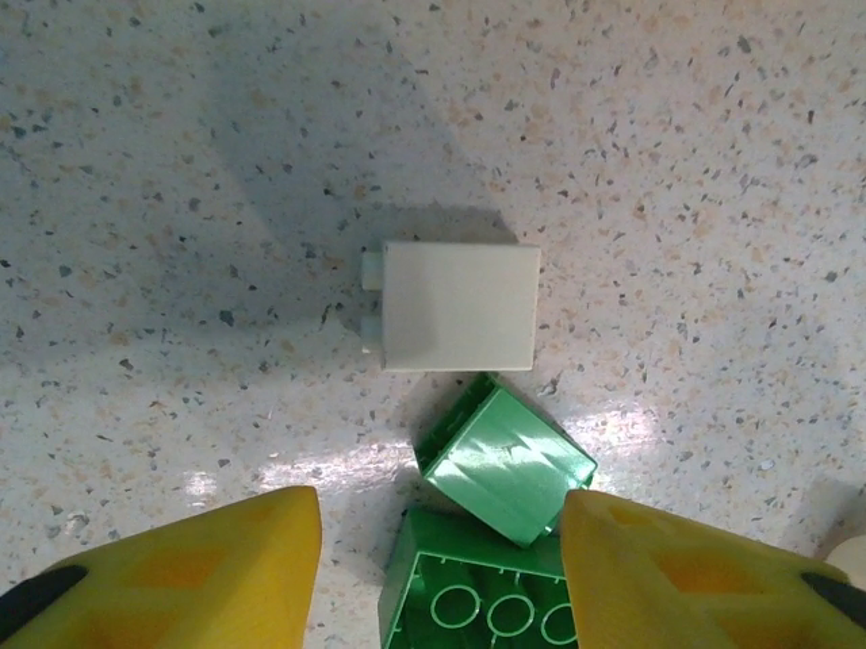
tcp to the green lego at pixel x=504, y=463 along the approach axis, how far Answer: 4.0cm.
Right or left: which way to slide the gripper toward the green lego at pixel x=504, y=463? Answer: Right.
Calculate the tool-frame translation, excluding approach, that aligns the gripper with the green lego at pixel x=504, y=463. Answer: 1.7cm right, 2.3cm down.
